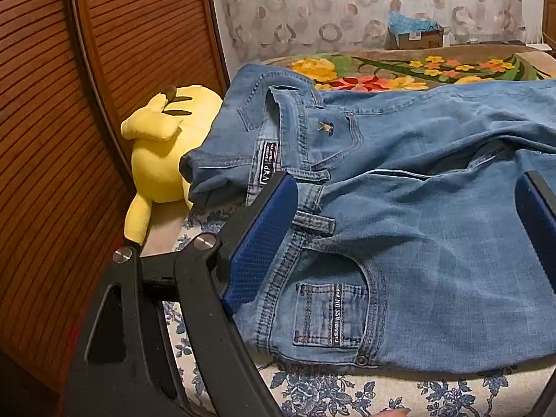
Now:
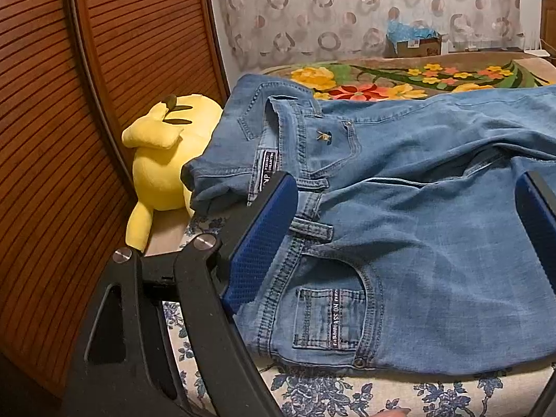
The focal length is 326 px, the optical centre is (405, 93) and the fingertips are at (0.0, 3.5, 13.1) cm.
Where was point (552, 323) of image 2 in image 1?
out of view
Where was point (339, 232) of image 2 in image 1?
[341, 225]
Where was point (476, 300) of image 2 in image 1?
[481, 296]
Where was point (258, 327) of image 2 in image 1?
[257, 323]
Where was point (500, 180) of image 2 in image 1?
[504, 173]
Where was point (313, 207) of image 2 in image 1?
[315, 199]
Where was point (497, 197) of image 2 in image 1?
[502, 191]
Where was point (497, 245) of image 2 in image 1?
[502, 239]
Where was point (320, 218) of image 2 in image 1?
[321, 211]
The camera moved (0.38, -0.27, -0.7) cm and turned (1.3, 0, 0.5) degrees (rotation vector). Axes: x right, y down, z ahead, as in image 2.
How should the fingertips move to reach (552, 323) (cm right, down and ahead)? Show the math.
In image 1: out of view, so can't triangulate
Depth ≈ 17.8 cm
Right of the camera ≈ 10.9 cm
Down from the camera ≈ 17.0 cm
From the fingertips = (right, down, depth) - fingertips = (10.9, 17.0, 17.8) - (0.0, 3.5, 13.1) = (10.9, 13.5, 4.7) cm
Between the fingers? no
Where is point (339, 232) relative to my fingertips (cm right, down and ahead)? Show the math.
In image 1: (341, 225)
Lens distortion: too large to triangulate
Depth ≈ 24.5 cm
Right of the camera ≈ -5.4 cm
Down from the camera ≈ 11.3 cm
From the fingertips = (right, down, depth) - fingertips = (-5.4, 11.3, 24.5) - (0.0, 3.5, 13.1) = (-5.4, 7.8, 11.4) cm
Between the fingers? no
